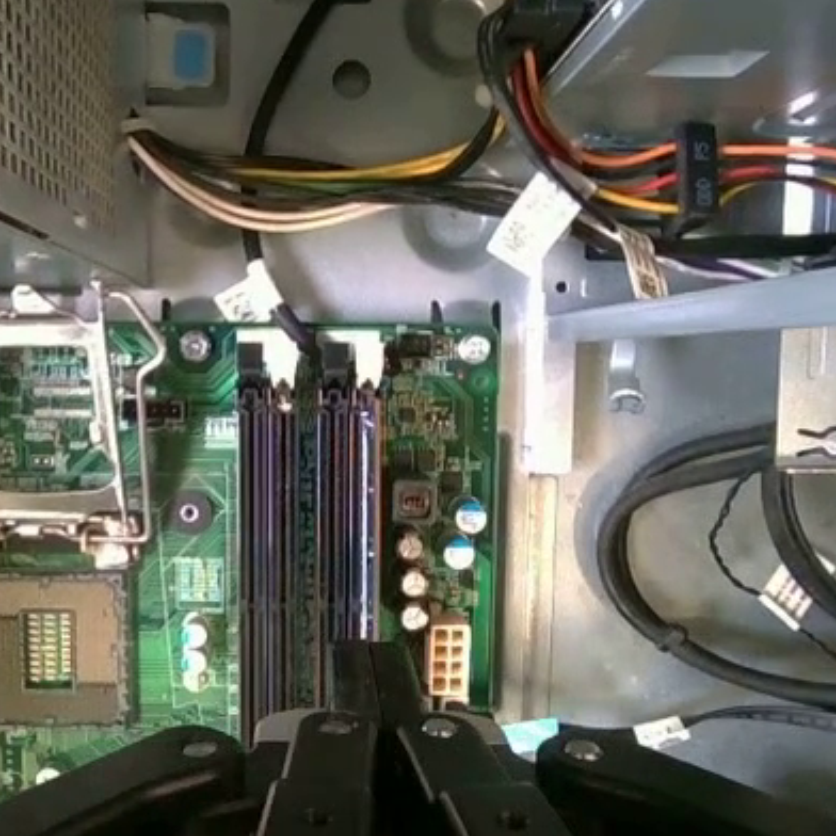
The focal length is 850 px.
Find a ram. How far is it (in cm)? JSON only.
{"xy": [340, 534], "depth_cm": 21.7}
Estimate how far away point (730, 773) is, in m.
0.241
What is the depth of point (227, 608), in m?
0.226
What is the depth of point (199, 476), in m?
0.222
